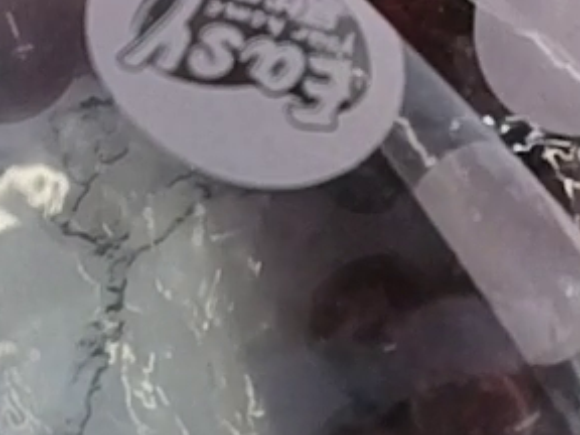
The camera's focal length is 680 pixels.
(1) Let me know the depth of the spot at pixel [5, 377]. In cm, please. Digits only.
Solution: 9.4
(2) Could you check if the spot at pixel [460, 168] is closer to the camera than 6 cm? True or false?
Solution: false
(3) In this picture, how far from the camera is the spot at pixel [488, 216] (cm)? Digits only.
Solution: 9.6
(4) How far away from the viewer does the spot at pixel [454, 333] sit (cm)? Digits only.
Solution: 10.1
